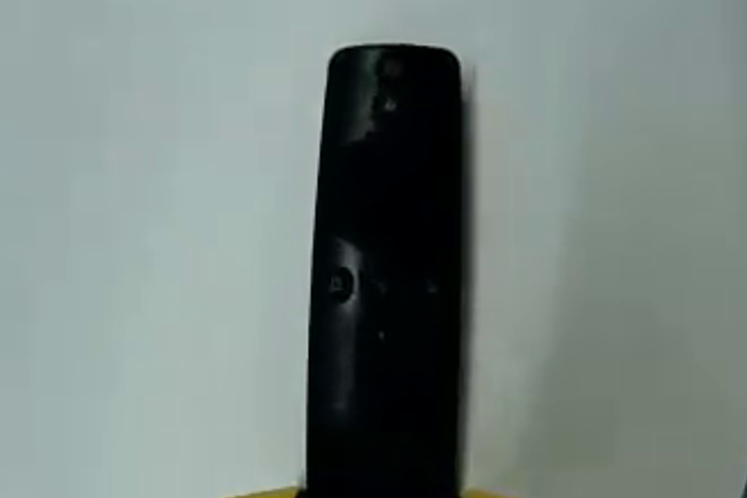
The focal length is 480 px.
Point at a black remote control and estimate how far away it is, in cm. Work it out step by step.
Position in the image: (380, 496)
Opposite edges: (312, 320), (460, 325)
Span in the image = sqrt((460 - 312)^2 + (325 - 320)^2) = 148 px
Real span: about 3.6 cm
Distance = focal length * real span / span in the image = 480 * 3.6 / 148 = 11.7 cm
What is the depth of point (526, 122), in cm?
13.9
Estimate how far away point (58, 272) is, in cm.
14.0
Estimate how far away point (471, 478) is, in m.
0.125
